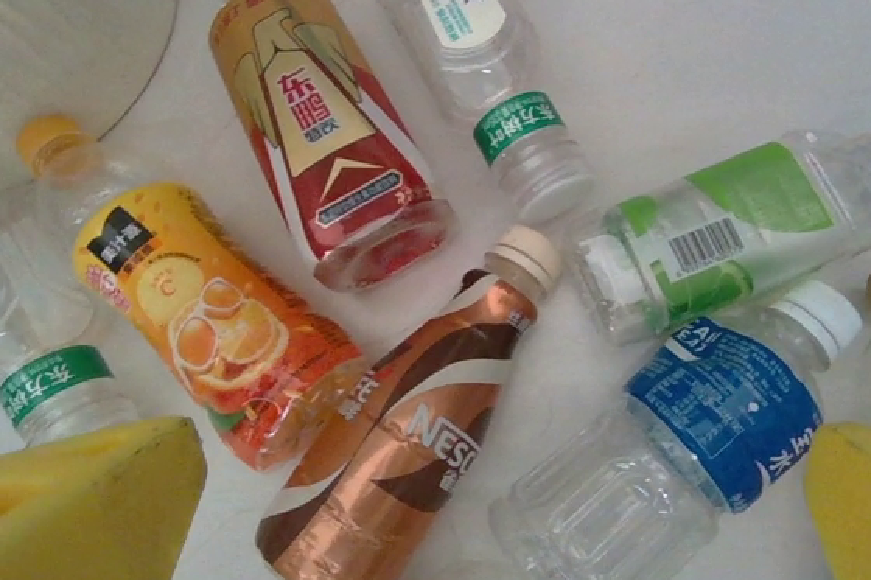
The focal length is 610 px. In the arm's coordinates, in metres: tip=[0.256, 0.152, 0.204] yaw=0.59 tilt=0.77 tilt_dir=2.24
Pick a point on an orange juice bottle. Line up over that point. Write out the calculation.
Orange juice bottle: pixel (260, 361)
Going straight down, the gripper lands at: (535, 433)
Offset right in the picture ~ -0.103 m
Offset up in the picture ~ 0.027 m
Picture right, in the arm's axes = (cos(yaw), sin(yaw)) = (cos(0.59), sin(0.59)) = (0.831, 0.556)
Picture up, in the arm's axes = (-sin(yaw), cos(yaw)) = (-0.556, 0.831)
Move = offset right * picture right + offset up * picture up = -0.103 * (0.831, 0.556) + 0.027 * (-0.556, 0.831) = (-0.101, -0.035) m
Goal = tip + move = (0.256, 0.152) + (-0.101, -0.035) = (0.155, 0.117) m
Length of the move = sqrt((-0.101)**2 + (-0.035)**2) = 0.107 m
Lined up before the move (within 0.02 m)? 0.107 >= 0.02, so no
